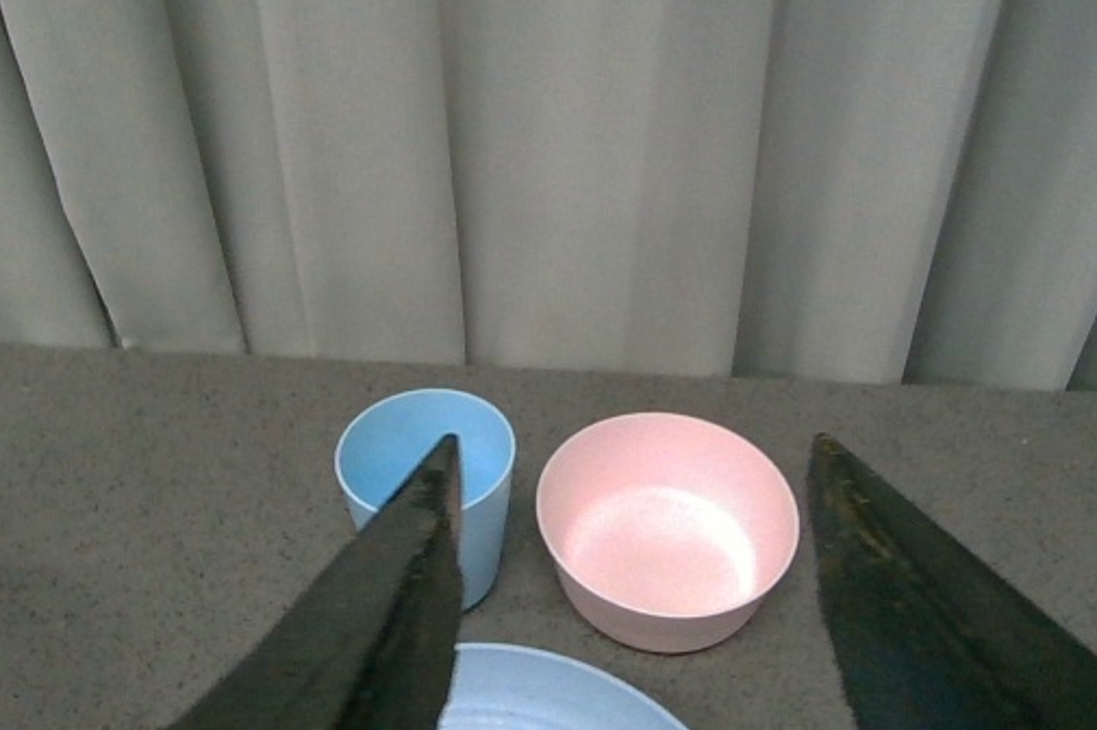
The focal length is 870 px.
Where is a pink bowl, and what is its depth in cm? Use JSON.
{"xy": [665, 513], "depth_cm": 44.5}
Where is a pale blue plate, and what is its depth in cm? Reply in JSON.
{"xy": [531, 709], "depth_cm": 34.3}
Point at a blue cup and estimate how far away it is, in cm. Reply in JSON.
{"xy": [396, 431], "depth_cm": 40.3}
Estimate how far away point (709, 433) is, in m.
0.440
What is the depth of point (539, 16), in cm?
43.2
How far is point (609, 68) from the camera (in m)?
0.435
